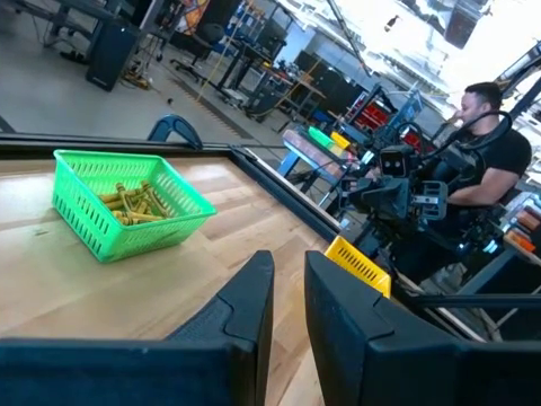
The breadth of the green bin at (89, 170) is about 165 millimetres.
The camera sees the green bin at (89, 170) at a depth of 380 millimetres.
